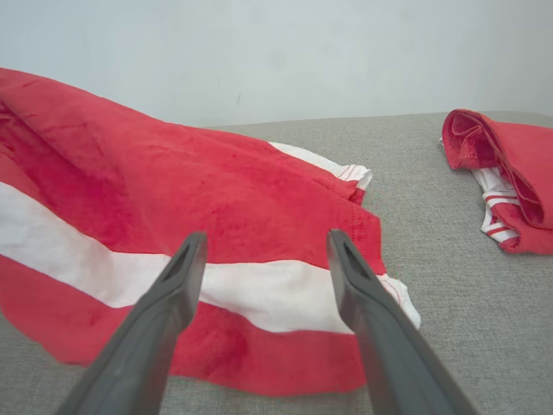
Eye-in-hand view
Depth-wise, the point at column 43, row 403 or the point at column 362, row 85: which comes first? Tell me briefly. Answer: the point at column 43, row 403
Depth-wise, the point at column 358, row 140 or the point at column 192, row 106: which comes first? Tell me briefly. Answer: the point at column 358, row 140
Depth-wise, the point at column 505, row 257 or the point at column 108, row 29: which comes first? Tell me briefly. Answer: the point at column 505, row 257
